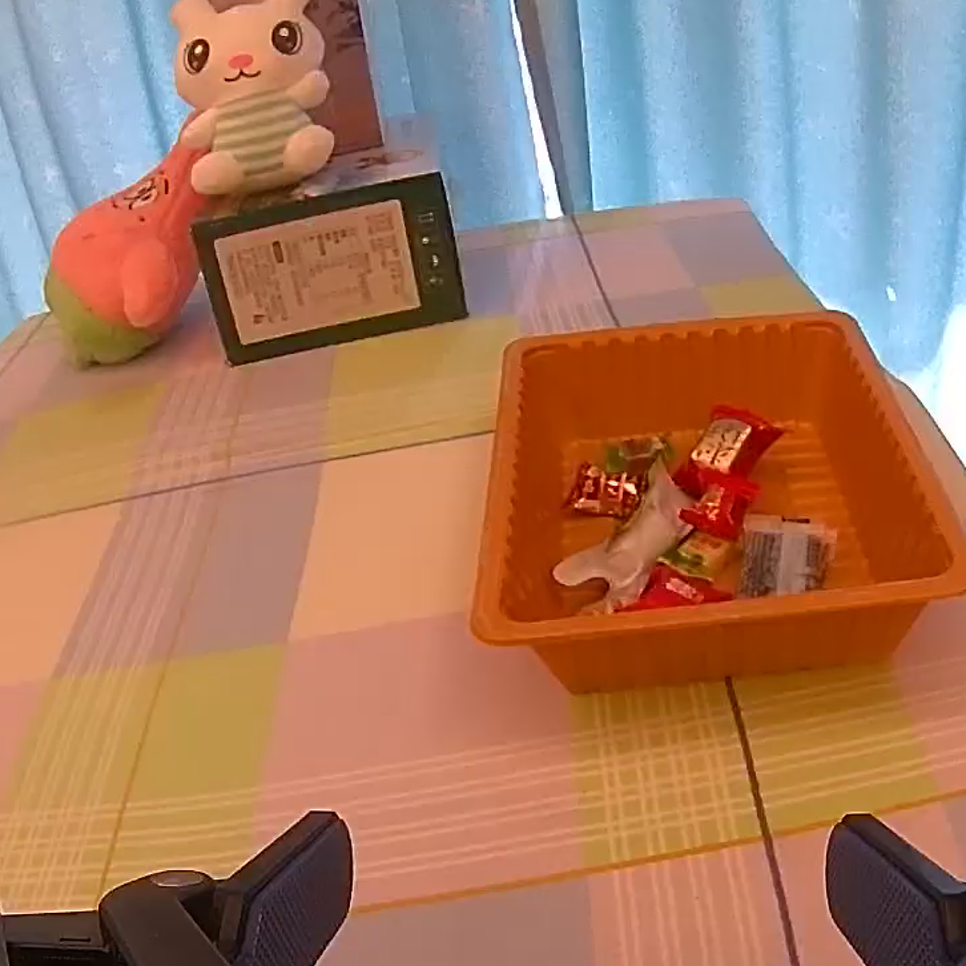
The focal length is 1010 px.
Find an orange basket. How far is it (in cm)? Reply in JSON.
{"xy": [846, 469], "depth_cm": 55.5}
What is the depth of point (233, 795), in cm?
44.1
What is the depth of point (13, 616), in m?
0.56
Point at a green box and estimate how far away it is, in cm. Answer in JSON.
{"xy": [337, 258], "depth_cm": 74.3}
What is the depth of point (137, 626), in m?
0.54
